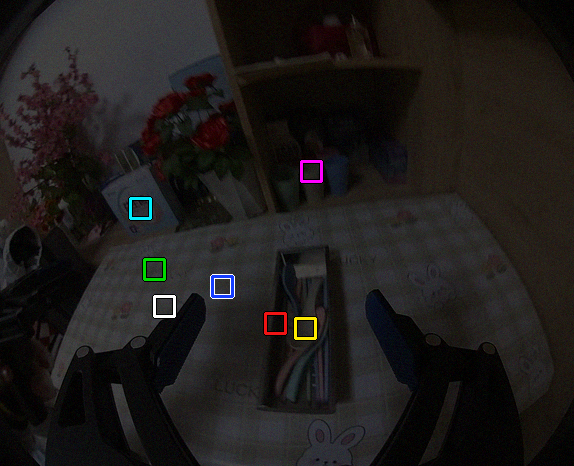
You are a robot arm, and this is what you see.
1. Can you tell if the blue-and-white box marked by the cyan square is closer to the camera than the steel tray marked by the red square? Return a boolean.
False
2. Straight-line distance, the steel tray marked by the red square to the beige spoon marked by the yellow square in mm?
Looks like 46 mm.
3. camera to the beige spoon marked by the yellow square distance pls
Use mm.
Estimated at 308 mm.
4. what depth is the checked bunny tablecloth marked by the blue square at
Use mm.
Maybe 434 mm.
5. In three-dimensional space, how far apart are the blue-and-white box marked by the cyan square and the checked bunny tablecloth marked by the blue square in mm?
They're about 497 mm apart.
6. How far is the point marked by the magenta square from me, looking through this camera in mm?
That's 559 mm.
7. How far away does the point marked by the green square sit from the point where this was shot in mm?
Looks like 527 mm.
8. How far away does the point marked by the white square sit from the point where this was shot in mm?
That's 422 mm.
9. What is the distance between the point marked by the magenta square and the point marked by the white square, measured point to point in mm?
Roughly 484 mm.
